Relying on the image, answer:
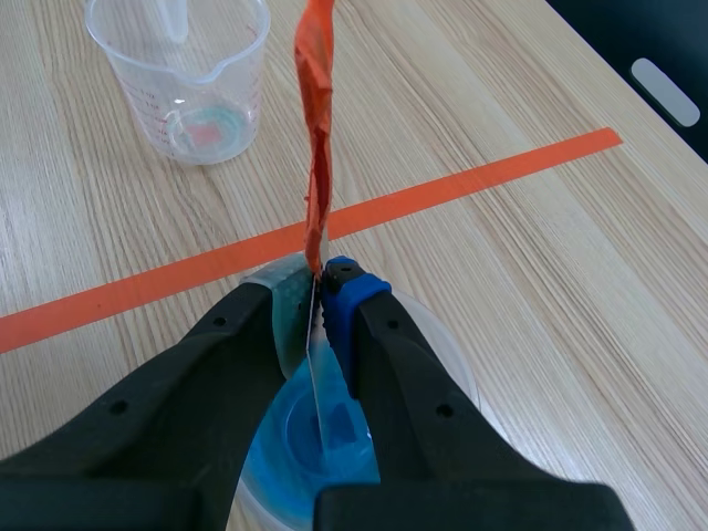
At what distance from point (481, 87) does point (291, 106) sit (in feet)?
0.548

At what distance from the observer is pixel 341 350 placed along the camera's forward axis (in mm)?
108

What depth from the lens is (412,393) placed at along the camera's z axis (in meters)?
0.069

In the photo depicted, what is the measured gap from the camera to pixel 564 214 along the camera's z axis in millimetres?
323

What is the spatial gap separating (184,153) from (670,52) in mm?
565

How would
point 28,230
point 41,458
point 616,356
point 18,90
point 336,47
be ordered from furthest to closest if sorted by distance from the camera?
point 336,47
point 18,90
point 616,356
point 28,230
point 41,458

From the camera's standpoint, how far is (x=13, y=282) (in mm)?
238

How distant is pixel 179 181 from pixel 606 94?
0.379 meters

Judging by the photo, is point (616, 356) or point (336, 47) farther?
point (336, 47)

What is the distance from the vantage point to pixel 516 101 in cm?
37.2

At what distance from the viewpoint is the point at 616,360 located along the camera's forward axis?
275 mm

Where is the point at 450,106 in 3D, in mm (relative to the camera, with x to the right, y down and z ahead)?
(74, -129, 356)

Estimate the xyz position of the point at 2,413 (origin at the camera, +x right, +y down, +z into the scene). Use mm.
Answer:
(-175, 73, 209)

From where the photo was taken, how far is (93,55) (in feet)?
1.056

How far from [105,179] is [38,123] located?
67 millimetres

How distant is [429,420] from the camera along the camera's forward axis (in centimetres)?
6.4

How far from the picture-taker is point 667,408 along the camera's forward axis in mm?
264

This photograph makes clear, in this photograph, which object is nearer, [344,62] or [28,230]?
[28,230]

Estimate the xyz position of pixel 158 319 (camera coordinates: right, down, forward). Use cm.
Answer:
(-11.3, 3.1, 24.1)

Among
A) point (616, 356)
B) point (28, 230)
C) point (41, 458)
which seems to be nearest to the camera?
point (41, 458)

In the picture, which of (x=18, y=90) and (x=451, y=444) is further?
(x=18, y=90)

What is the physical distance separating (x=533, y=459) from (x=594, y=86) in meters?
0.340
